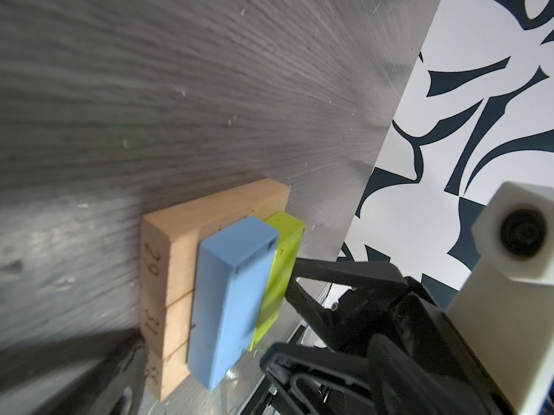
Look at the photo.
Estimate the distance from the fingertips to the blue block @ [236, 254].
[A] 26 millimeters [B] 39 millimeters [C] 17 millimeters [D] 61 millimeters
B

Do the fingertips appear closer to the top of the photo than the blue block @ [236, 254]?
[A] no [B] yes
A

